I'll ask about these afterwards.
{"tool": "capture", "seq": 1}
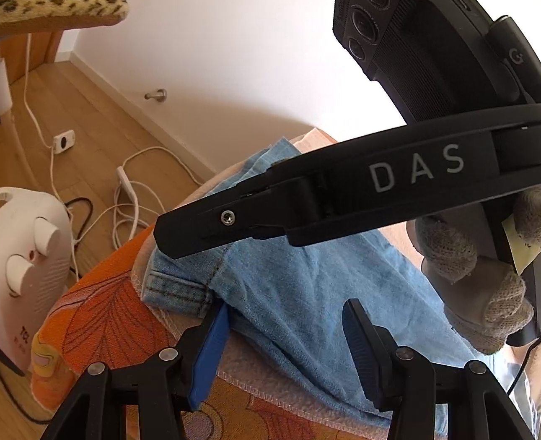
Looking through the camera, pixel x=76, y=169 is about 52 centimetres away.
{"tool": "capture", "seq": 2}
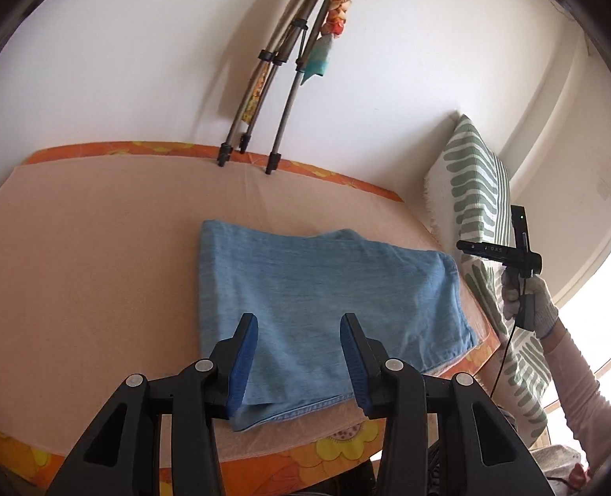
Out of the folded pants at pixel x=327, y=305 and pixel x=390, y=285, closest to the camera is the folded pants at pixel x=327, y=305.
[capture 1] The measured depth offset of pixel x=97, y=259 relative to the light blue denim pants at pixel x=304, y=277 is 27 centimetres.
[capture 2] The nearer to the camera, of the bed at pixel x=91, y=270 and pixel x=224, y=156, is the bed at pixel x=91, y=270.
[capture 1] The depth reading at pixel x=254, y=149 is 70 centimetres.
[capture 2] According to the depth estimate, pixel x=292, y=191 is 53 centimetres from the camera.
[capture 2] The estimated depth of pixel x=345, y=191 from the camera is 66 centimetres.
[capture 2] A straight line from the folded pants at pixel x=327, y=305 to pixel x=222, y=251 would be 15 centimetres long.
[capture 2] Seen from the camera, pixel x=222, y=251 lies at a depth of 29 centimetres.
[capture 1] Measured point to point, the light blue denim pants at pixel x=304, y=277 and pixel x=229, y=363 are 7 centimetres apart.
